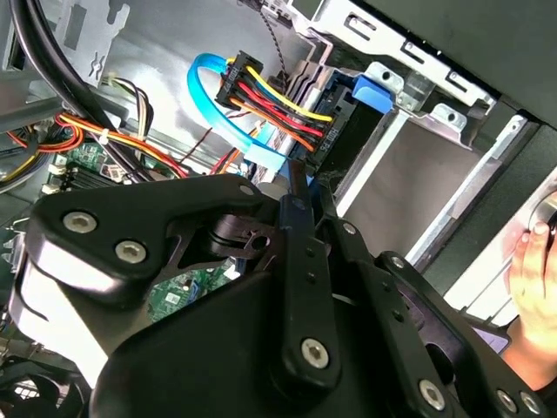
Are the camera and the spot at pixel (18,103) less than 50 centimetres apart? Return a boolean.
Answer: True
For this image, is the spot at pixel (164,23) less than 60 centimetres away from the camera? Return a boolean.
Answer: True
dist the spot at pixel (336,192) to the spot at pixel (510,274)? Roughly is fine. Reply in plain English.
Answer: 32 centimetres or so.
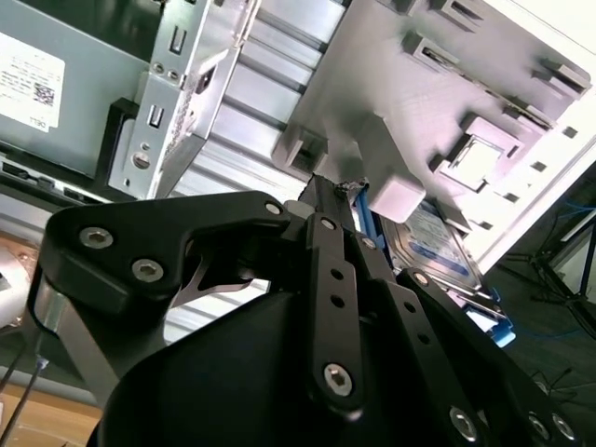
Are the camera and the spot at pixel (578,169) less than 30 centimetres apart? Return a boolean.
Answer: False
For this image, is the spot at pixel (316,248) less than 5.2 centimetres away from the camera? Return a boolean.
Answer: False
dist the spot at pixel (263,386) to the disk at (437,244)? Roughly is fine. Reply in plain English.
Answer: 27 centimetres or so.
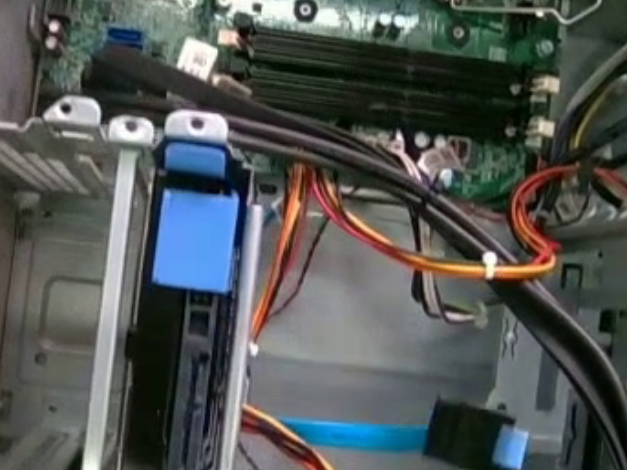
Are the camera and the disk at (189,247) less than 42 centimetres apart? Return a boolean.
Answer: True
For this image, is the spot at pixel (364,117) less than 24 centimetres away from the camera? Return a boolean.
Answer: False
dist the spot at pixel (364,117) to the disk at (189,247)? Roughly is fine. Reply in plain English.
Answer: 17 centimetres or so.
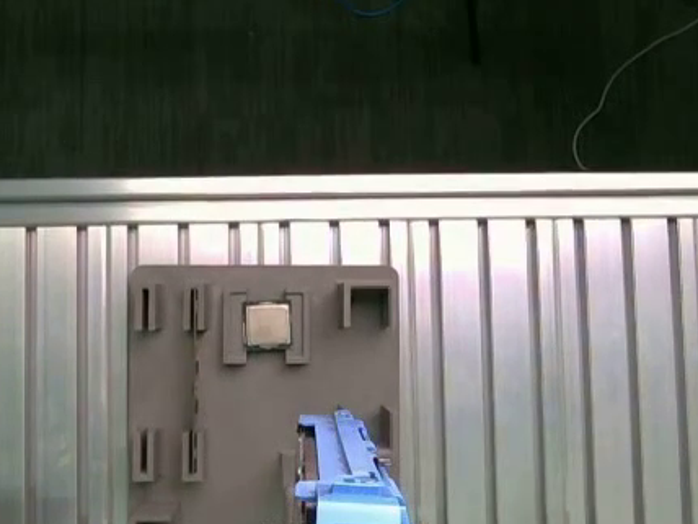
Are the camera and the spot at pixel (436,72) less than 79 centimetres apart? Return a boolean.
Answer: False
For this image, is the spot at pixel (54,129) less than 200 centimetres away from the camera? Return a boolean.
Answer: True
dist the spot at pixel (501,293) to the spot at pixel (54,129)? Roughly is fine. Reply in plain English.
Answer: 111 centimetres or so.
